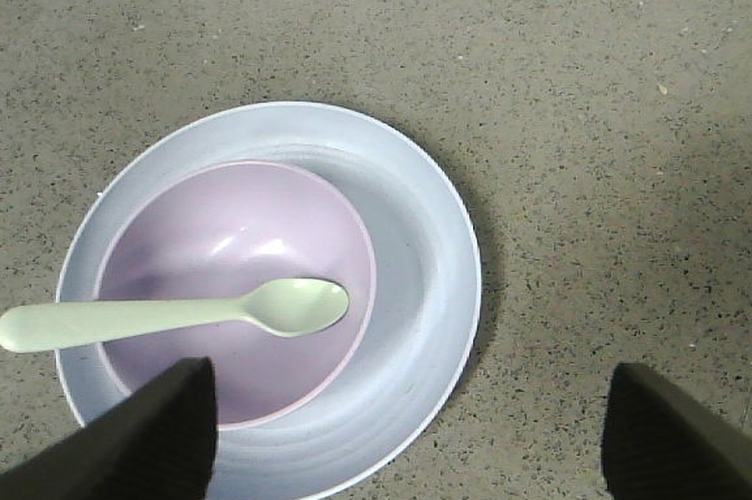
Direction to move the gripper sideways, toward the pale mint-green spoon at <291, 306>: left.
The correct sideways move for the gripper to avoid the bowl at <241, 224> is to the right.
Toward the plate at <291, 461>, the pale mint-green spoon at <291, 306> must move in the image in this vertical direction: down.
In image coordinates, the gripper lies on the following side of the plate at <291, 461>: right.
